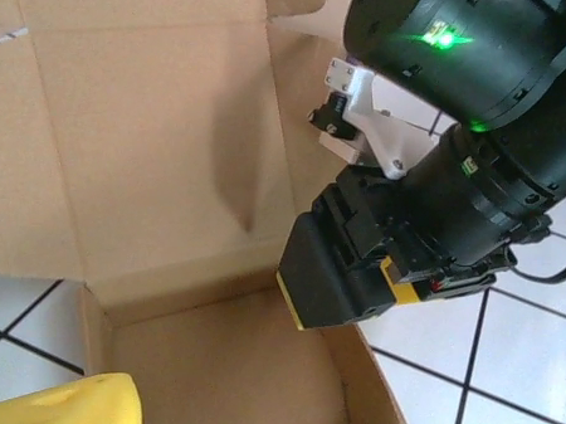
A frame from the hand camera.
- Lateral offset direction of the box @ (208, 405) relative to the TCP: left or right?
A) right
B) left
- B) left
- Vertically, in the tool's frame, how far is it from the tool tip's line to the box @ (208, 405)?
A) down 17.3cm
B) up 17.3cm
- A) down 17.3cm
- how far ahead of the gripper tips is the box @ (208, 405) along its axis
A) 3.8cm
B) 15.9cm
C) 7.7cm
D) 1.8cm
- B) 15.9cm
